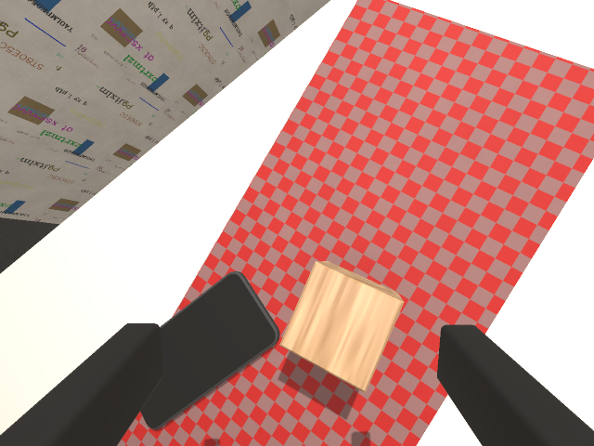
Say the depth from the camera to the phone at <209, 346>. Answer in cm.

27.6 cm

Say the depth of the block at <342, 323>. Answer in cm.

19.9 cm

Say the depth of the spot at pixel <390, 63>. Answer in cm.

27.3 cm

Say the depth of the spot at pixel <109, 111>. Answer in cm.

57.5 cm

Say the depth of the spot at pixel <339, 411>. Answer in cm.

25.1 cm

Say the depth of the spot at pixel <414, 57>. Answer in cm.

26.9 cm

